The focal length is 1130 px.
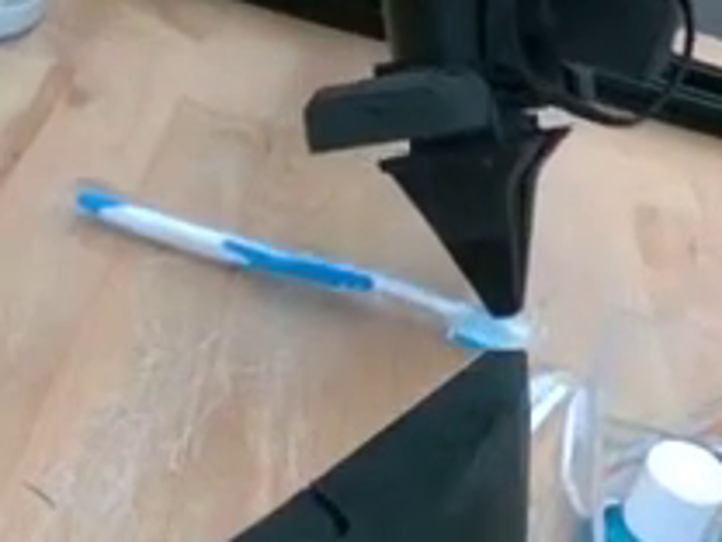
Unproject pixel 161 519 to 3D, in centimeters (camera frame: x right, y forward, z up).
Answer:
(-5.7, 35.8, -7.3)

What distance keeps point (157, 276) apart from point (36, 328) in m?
0.052

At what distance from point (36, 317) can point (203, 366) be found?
0.191 ft

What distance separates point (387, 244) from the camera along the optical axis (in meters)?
0.503

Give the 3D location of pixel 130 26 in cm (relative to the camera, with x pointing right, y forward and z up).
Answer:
(-11.5, 60.4, 12.7)

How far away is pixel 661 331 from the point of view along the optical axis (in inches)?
19.76

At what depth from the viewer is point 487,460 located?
81 mm

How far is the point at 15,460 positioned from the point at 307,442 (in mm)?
90

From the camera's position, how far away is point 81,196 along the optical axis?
47.1 cm

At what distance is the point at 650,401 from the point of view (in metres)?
0.458

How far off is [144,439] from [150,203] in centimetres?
13.4

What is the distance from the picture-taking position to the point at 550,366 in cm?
46.2

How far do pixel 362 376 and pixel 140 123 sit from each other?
7.04 inches

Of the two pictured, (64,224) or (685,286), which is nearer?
(64,224)

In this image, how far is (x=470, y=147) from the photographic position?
0.412 metres

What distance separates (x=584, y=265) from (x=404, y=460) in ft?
1.515

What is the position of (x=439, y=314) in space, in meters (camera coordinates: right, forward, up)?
(0.034, 0.472, -0.018)

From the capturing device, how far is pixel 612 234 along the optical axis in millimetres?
561

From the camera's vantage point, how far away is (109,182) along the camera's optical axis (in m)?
0.491
